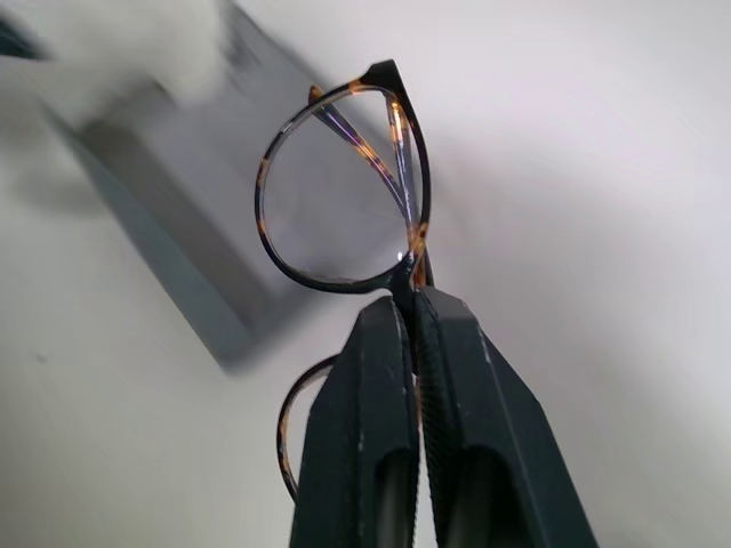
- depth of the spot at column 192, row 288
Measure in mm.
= 203
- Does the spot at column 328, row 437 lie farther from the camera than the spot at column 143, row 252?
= No
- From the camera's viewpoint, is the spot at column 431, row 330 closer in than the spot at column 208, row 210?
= Yes
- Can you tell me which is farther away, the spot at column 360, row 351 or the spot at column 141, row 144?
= spot at column 141, row 144
